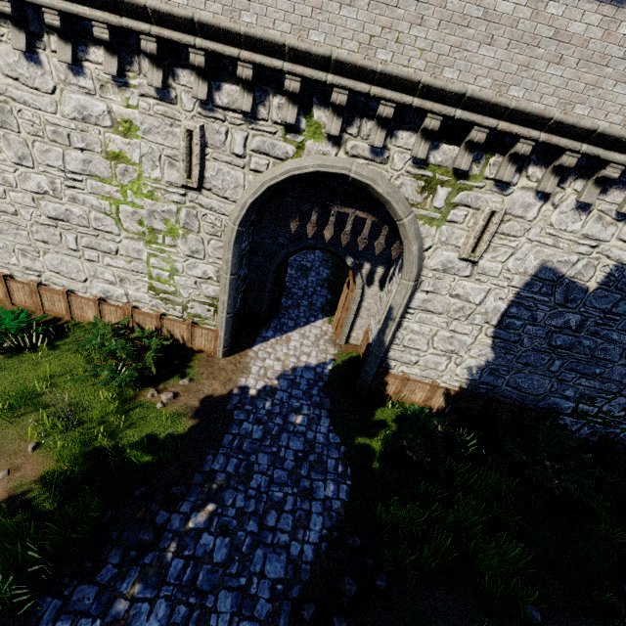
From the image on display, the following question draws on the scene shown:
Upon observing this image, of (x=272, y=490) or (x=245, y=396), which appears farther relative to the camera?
(x=245, y=396)

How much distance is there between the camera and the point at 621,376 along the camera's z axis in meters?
9.55

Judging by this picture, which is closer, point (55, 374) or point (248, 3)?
point (248, 3)

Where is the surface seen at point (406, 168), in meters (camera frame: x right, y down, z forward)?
(2.18, -3.37, 7.30)

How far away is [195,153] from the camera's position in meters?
7.49

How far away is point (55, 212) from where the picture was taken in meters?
8.80

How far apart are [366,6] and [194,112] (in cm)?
411

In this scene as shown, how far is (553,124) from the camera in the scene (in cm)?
622

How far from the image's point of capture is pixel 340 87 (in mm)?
6336

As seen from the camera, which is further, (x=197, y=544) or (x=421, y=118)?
(x=421, y=118)

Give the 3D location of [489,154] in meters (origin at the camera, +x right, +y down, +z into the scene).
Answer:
(3.94, -3.55, 6.99)

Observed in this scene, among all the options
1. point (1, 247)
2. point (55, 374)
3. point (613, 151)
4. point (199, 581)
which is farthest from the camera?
point (1, 247)

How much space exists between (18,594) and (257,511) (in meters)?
3.95

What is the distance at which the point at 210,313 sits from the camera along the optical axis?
391 inches

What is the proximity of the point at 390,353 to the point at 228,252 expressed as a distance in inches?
228

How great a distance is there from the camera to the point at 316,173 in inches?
291

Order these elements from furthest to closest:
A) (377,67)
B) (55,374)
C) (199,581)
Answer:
1. (55,374)
2. (377,67)
3. (199,581)

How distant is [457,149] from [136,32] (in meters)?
7.07

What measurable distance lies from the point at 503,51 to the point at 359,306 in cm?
801

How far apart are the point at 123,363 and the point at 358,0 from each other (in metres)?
9.64

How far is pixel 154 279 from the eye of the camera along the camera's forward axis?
374 inches

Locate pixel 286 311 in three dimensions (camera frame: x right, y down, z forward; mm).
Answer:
(-1198, -65, 13945)

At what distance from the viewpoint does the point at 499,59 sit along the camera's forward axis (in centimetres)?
580
